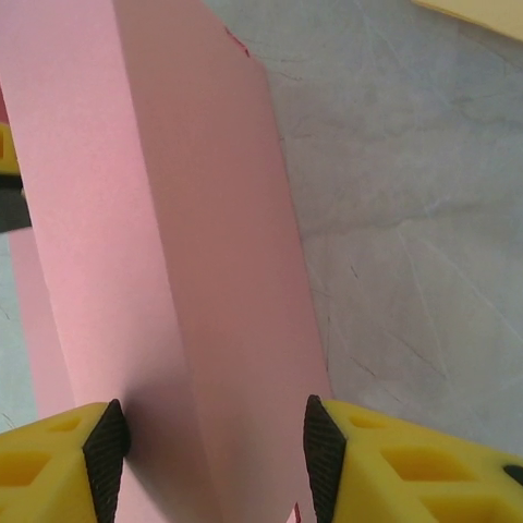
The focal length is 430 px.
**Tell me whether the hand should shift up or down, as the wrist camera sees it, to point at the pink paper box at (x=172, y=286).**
up

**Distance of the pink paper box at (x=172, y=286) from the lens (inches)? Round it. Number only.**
3

